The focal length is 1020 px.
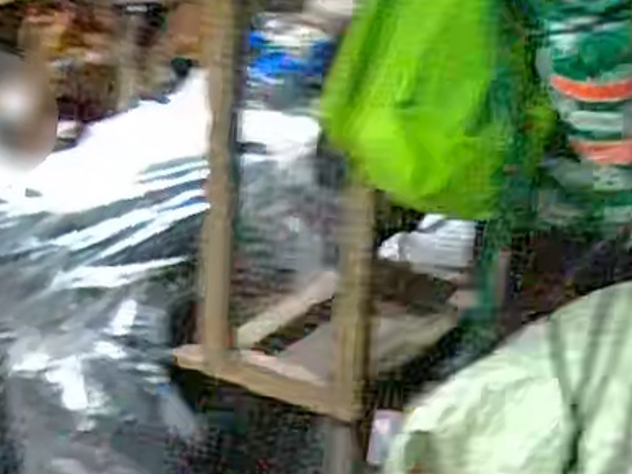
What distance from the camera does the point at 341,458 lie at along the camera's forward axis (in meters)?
1.625

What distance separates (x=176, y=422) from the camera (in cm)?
139.4

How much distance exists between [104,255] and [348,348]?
427 mm

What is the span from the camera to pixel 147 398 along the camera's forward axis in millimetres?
1372

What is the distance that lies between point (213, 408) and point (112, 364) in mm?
155

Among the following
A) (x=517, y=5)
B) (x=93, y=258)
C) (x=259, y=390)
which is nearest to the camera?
(x=517, y=5)

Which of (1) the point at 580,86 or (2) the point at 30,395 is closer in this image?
(1) the point at 580,86

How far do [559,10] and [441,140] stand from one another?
138mm

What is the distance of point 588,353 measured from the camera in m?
0.772

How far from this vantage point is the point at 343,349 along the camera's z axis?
1244 millimetres

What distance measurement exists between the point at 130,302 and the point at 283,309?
0.237 meters

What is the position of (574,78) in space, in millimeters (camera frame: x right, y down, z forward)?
(217, -133, 859)

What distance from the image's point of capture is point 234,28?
123.4 centimetres

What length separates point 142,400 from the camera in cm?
137.1

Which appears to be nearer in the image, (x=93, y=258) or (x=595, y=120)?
(x=595, y=120)

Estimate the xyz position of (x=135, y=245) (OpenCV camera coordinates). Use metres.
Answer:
(-0.254, 0.013, 1.460)

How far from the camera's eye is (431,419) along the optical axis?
92.0 centimetres

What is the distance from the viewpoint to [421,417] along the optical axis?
3.040ft

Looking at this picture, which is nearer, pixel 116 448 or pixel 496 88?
pixel 496 88

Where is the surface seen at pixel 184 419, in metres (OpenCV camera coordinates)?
(-0.181, 0.252, 1.405)

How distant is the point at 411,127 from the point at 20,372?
31.97 inches

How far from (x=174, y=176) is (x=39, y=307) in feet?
0.904

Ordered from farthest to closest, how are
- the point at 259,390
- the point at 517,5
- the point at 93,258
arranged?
the point at 93,258, the point at 259,390, the point at 517,5
